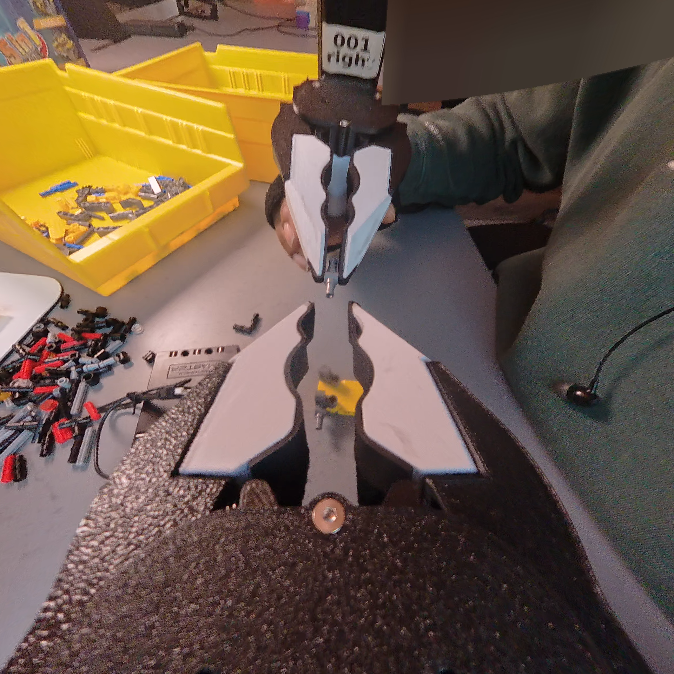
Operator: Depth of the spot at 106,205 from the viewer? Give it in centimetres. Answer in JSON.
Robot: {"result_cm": 32.7}
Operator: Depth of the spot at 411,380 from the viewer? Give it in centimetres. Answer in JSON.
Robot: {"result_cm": 8.9}
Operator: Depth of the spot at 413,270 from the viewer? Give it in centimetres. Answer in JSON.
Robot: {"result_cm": 30.1}
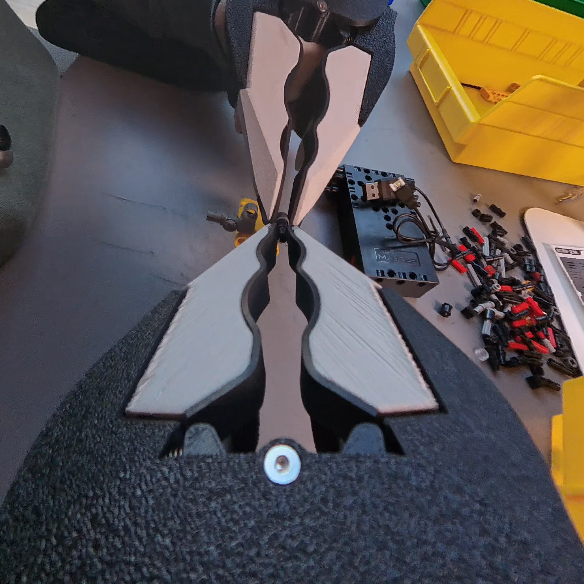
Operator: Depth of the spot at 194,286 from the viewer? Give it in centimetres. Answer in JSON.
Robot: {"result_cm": 9.7}
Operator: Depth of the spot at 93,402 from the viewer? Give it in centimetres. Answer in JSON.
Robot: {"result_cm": 6.7}
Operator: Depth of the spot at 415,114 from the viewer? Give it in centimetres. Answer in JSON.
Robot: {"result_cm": 36.3}
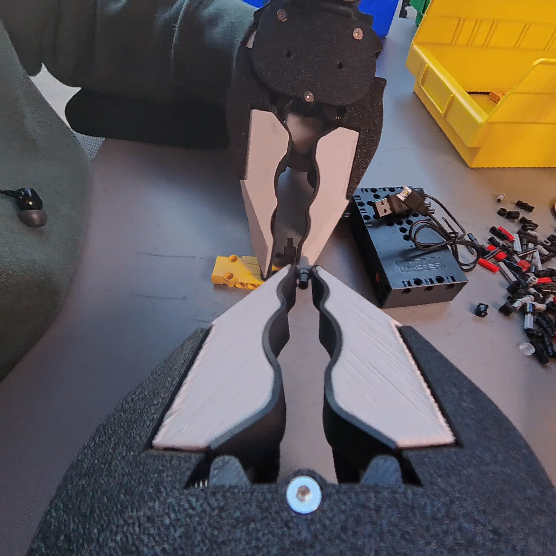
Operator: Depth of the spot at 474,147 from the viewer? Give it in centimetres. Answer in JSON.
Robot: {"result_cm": 30.5}
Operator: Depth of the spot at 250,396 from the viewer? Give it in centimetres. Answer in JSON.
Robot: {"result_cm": 7.2}
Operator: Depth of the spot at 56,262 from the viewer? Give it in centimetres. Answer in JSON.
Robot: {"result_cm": 19.9}
